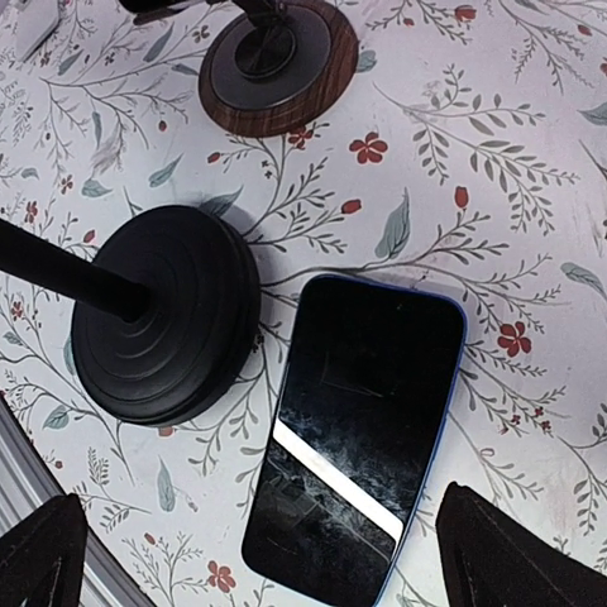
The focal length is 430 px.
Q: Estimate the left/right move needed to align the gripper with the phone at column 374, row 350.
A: right by 4.7cm
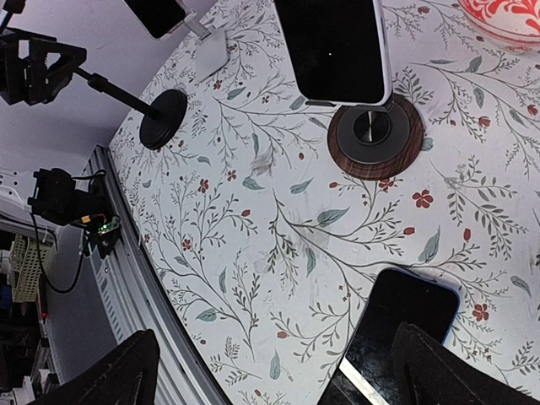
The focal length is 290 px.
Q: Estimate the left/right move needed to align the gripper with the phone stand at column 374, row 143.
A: right by 9.1cm
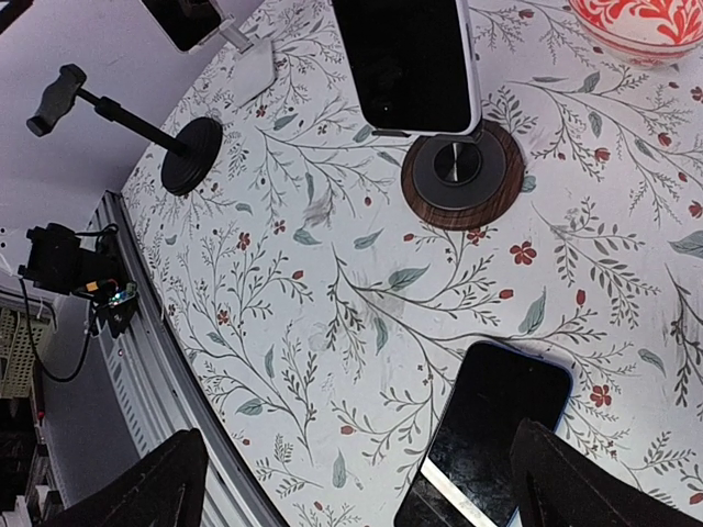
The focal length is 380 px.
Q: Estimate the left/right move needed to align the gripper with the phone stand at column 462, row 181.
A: right by 7.6cm
